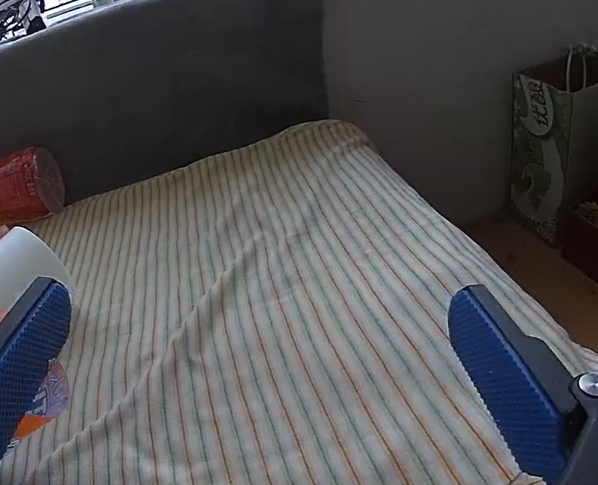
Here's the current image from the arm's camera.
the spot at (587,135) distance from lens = 21.1 inches
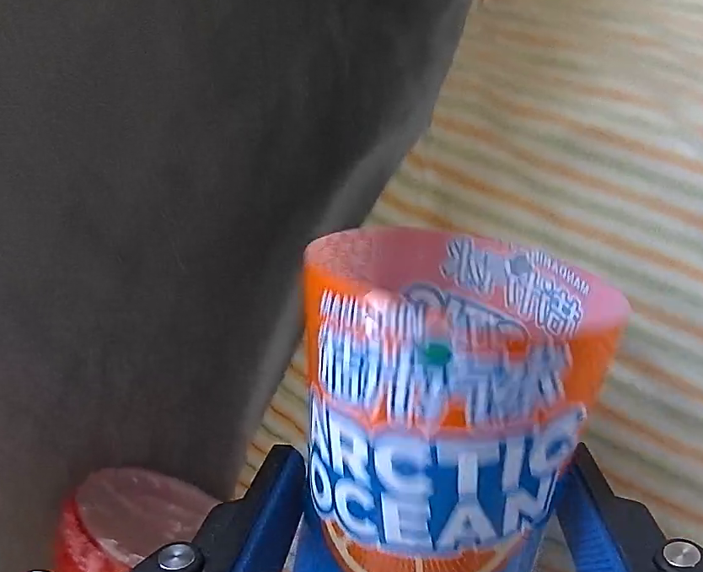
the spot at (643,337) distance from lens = 6.0 inches
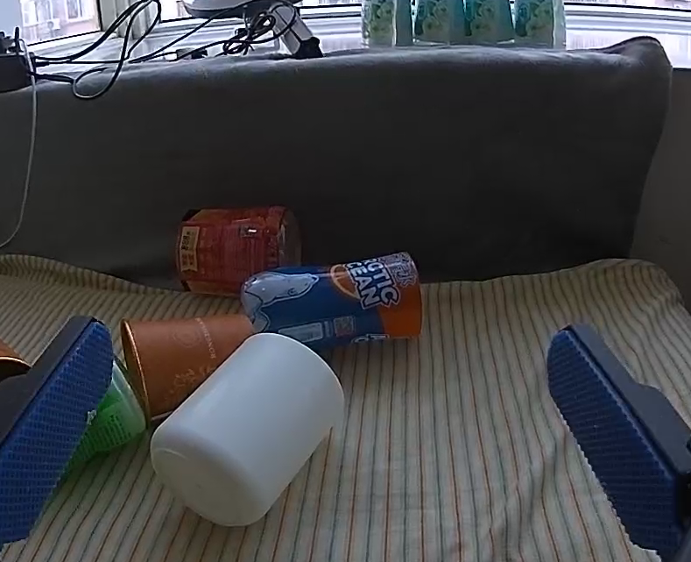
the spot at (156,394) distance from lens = 12.4 inches
